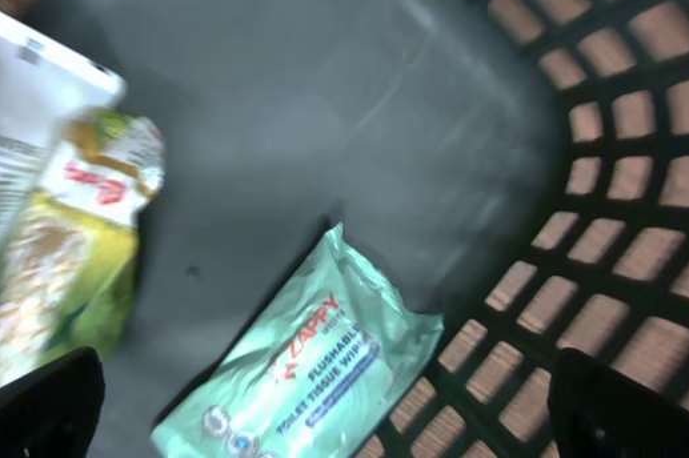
[INFO] gap fingertips the packet at pixel (321, 366): 10.1 centimetres
